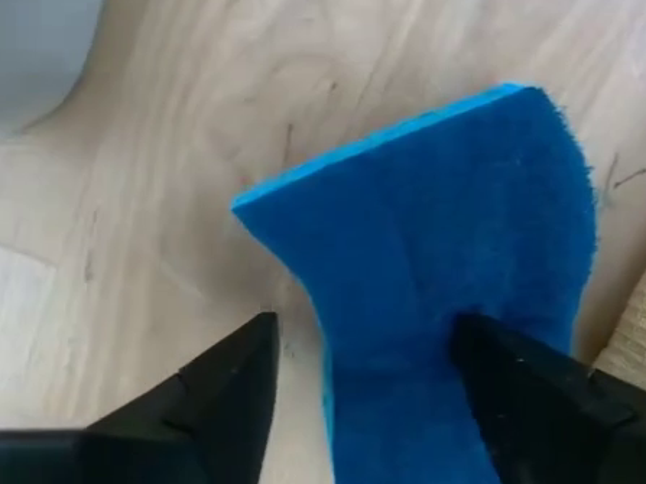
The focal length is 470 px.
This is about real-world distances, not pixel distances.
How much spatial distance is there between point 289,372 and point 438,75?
81 mm

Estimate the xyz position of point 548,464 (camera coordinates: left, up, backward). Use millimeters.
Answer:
(-34, -34, -70)

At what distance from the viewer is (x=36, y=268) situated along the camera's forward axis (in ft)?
0.352

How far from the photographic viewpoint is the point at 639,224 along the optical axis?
0.114m

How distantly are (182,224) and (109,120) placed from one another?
27mm

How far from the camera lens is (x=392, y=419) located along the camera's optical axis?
0.113 metres

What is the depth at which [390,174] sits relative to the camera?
9.6 cm

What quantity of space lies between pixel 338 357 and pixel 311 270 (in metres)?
0.022

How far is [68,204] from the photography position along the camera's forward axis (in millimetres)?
104

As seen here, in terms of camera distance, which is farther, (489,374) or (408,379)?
(408,379)

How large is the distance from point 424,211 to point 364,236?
1.3 centimetres

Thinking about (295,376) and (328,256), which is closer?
(328,256)

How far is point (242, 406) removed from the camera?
0.074m

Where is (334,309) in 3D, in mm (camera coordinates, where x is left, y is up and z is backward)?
(-3, -15, -104)

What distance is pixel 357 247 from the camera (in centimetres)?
10.1

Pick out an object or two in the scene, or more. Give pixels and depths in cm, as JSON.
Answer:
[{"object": "blue sponge", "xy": [442, 269], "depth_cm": 10.4}]

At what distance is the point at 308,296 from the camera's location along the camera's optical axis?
0.103 m
